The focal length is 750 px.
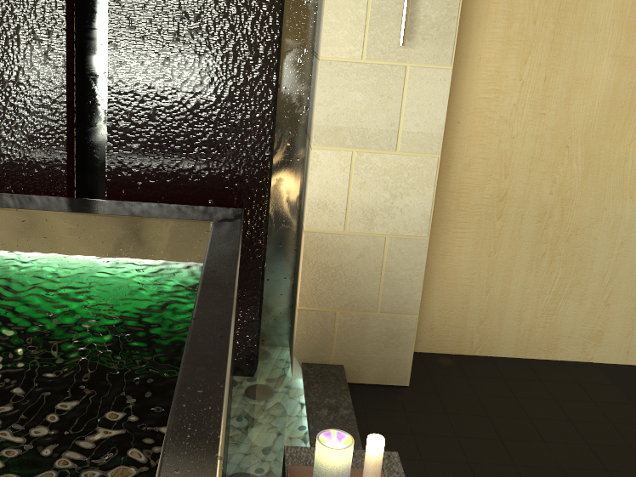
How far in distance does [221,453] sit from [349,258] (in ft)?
5.65

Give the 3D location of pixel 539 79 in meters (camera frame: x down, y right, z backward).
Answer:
(-0.62, 0.86, -2.99)

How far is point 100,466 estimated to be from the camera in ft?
4.12

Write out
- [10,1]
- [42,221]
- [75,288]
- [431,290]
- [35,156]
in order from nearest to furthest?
[75,288]
[42,221]
[10,1]
[35,156]
[431,290]

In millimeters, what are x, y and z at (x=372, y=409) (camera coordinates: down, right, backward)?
(628, 200, -2796)

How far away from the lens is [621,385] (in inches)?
126

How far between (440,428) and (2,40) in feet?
6.68

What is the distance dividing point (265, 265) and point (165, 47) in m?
1.00

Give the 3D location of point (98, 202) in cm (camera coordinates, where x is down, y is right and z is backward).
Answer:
(-11, -70, -237)

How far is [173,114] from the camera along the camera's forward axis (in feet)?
8.59

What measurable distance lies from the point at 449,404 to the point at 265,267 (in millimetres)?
903

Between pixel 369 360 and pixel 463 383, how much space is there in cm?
42

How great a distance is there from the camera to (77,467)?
124 cm

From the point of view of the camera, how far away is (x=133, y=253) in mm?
2242

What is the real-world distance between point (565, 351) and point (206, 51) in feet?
6.59

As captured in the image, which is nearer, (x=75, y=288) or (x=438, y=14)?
(x=75, y=288)

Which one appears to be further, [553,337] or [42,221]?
[553,337]

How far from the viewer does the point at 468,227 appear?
3.15 meters

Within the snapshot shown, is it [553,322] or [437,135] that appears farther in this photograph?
[553,322]

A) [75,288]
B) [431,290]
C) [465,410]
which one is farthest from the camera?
[431,290]

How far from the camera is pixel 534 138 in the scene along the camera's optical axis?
3.06 m

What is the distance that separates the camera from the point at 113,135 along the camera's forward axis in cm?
263

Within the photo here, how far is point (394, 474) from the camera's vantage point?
2.07 m
